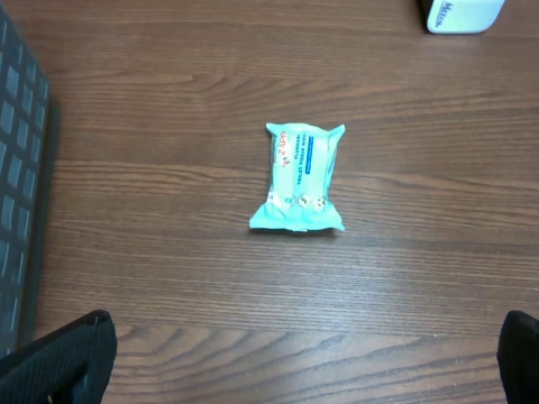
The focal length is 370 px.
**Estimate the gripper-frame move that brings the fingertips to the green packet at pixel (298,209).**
0.2 cm to the left / 8.3 cm down / 23.2 cm forward

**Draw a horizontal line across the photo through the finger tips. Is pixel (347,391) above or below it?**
Below

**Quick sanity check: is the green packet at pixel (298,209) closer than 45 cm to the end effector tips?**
Yes

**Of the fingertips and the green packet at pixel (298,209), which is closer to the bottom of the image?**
The fingertips

